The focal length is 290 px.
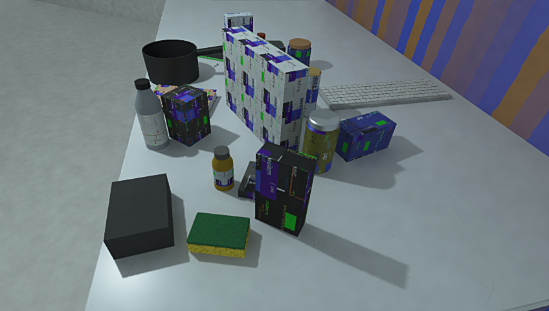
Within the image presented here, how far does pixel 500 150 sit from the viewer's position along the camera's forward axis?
764 mm

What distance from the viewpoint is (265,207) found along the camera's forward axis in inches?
20.42

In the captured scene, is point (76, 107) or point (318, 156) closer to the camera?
point (318, 156)

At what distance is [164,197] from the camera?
51.1 centimetres

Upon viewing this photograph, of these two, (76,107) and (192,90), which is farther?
(76,107)

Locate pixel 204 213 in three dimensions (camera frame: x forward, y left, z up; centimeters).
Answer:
(51.8, 12.5, -10.3)

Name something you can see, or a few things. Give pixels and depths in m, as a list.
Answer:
- box [186, 114]: 0.654 m
- bottle [150, 116]: 0.633 m
- jar [300, 50]: 1.014 m

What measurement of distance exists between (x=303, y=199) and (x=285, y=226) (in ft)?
0.292

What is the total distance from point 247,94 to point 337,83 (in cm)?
43.1

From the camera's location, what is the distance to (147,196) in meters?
0.512

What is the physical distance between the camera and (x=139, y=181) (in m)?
0.538

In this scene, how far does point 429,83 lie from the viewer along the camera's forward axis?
1.019 metres

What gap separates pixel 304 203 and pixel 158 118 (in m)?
0.388

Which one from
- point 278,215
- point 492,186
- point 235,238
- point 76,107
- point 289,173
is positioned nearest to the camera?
point 289,173

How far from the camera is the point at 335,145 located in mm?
617

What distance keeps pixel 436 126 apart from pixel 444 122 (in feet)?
0.133

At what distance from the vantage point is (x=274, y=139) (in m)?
0.670

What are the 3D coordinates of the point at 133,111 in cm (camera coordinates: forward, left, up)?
(201.8, 98.3, 30.8)
